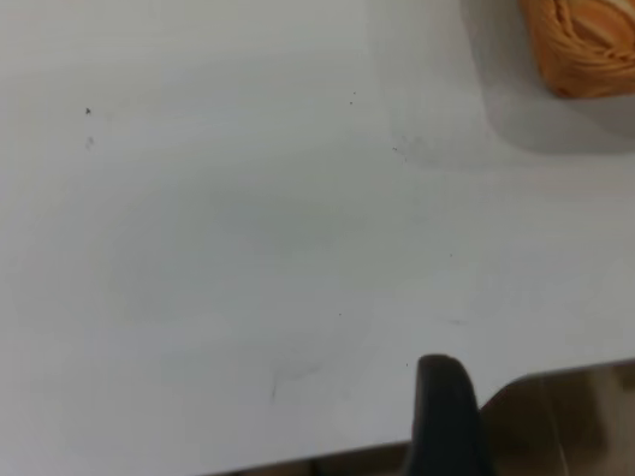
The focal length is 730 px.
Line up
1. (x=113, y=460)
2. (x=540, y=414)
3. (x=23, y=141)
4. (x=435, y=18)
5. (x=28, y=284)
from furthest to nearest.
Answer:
(x=540, y=414)
(x=435, y=18)
(x=23, y=141)
(x=28, y=284)
(x=113, y=460)

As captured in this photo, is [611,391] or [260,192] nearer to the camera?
[260,192]

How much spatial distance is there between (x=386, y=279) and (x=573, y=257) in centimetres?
11.4

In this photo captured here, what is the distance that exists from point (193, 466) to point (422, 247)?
182 millimetres

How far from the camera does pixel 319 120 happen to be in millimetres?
469

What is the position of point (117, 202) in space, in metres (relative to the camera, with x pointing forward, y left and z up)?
(0.447, 0.121, 0.021)

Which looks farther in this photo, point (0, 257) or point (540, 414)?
point (540, 414)

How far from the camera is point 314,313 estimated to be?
428mm

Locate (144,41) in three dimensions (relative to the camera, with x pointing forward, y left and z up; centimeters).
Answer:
(48.4, 11.2, 12.8)

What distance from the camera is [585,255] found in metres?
0.445

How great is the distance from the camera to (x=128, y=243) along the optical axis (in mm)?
438

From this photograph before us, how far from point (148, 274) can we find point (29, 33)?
7.25 inches

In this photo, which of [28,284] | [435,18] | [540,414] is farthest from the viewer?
[540,414]

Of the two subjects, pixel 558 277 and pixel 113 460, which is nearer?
pixel 113 460

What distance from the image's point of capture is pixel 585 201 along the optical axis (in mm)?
456

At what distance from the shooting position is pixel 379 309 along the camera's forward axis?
1.411 feet

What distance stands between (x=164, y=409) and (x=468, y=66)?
0.944 feet

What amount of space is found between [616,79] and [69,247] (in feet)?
1.047

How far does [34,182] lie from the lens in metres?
0.449

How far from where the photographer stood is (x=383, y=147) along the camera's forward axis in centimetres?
46.4

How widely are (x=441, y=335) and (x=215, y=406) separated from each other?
0.442ft

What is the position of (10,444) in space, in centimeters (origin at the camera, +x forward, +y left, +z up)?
(40.1, 16.5, -11.1)

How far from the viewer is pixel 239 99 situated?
472mm
